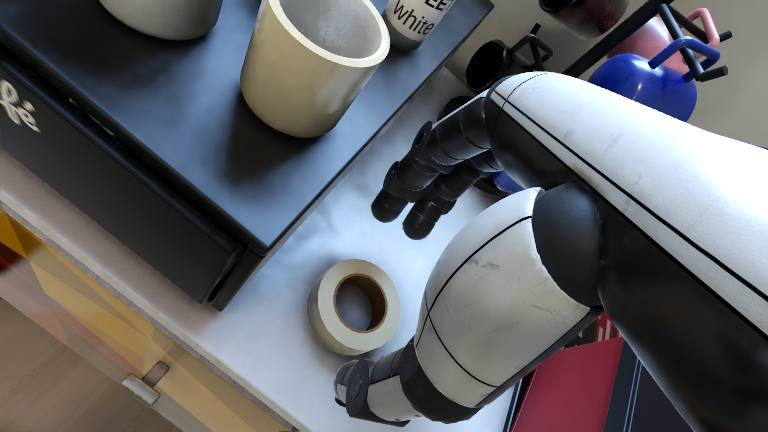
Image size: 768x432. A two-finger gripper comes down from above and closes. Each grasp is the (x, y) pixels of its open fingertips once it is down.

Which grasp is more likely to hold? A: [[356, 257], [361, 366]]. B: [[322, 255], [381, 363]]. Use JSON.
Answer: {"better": "A", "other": "blocked"}

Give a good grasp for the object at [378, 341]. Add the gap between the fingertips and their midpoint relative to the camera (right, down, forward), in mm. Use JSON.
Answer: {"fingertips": [[337, 375], [364, 252]], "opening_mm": 88, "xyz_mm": [-21, 62, 274]}

